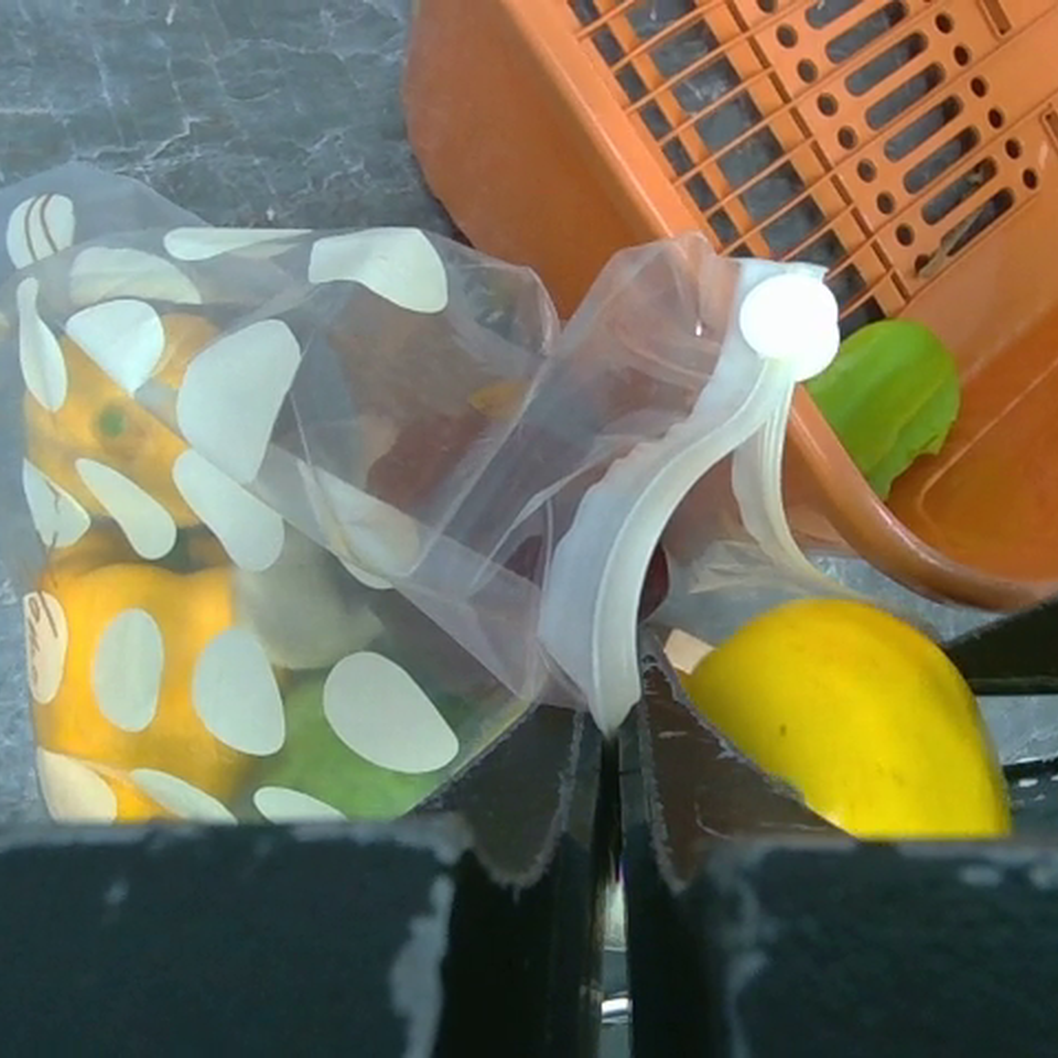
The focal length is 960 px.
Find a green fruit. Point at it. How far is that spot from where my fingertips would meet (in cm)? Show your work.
Where the fingertips would meet: at (612, 651), depth ≈ 14.9 cm
Green fruit: at (887, 391), depth ≈ 34.8 cm
Ahead = object depth − fingertip depth = 34.8 − 14.9 = 19.9 cm
Right of the fingertips ≈ 9.8 cm
Down from the fingertips ≈ -7.0 cm
Straight-line distance = √(ahead² + right² + down²) = √(19.9² + 9.8² + (-7.0)²) = 23.3 cm
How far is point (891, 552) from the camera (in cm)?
22.4
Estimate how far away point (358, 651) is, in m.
0.17
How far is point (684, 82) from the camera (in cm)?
36.9
